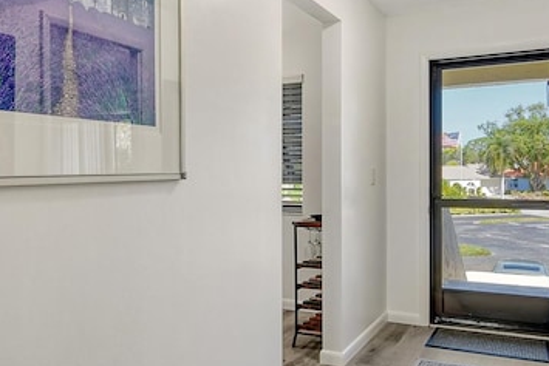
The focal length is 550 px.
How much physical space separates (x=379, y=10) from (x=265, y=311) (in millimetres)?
2629

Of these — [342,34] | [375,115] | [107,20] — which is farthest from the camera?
[375,115]

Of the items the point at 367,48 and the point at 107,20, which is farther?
the point at 367,48

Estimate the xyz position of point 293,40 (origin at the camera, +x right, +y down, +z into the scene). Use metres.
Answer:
(0.15, -1.17, 4.50)

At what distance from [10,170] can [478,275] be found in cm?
375

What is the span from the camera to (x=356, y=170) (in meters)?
3.63

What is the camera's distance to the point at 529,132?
3994 mm

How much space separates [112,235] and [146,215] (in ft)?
0.51

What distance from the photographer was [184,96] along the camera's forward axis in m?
1.85

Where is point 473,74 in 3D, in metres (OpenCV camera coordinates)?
(1.52, -0.82, 4.17)

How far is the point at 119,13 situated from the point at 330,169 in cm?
204

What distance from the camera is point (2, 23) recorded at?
124 cm

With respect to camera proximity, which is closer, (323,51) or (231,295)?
(231,295)

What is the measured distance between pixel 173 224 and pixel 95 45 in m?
0.64

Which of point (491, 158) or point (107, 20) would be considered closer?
point (107, 20)

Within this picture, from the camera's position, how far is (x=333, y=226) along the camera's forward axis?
340 centimetres

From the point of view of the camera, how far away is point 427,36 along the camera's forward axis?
4163 mm

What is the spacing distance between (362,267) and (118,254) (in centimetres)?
243

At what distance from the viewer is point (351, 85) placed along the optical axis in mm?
3549

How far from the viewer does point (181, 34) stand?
72.2 inches

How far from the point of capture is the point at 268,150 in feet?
8.11

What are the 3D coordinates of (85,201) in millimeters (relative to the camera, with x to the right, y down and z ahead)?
(-516, 50, 1500)

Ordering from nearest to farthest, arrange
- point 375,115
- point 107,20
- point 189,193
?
point 107,20
point 189,193
point 375,115
